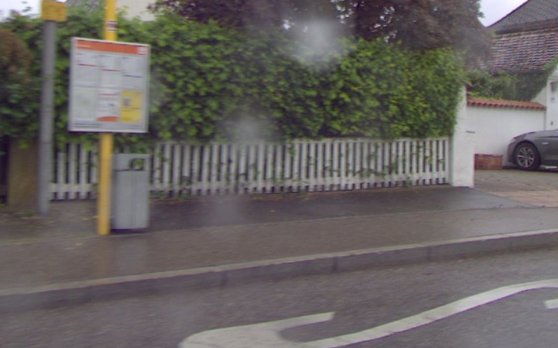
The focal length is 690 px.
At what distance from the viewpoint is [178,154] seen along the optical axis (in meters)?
8.85

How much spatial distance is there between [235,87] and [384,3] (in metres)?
2.80

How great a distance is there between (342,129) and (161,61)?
2842mm

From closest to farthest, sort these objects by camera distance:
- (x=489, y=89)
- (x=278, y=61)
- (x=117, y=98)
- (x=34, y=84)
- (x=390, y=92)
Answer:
1. (x=117, y=98)
2. (x=34, y=84)
3. (x=278, y=61)
4. (x=390, y=92)
5. (x=489, y=89)

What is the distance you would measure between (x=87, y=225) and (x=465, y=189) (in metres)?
6.14

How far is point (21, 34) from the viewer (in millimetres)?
7497

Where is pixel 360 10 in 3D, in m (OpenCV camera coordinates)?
(1.22, -2.37, 10.33)

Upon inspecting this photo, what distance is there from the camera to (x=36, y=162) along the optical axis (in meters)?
7.36

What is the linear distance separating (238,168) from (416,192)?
113 inches

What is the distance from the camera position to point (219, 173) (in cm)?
905

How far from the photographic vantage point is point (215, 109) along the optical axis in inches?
347

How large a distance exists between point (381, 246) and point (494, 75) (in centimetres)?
1156

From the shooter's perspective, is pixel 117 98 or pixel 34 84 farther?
pixel 34 84

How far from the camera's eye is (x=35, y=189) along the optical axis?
7.43m

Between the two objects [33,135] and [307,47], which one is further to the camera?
[307,47]

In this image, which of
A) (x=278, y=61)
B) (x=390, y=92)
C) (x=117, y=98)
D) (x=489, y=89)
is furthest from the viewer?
(x=489, y=89)

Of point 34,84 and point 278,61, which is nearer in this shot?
point 34,84

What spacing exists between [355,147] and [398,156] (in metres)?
0.80

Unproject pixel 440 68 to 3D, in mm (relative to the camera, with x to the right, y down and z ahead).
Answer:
(2421, -1545, 10489)

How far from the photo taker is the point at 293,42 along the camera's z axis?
368 inches

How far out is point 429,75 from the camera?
1046 cm

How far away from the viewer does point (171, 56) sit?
333 inches

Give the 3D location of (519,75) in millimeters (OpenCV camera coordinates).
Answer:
(6677, -2658, 19443)
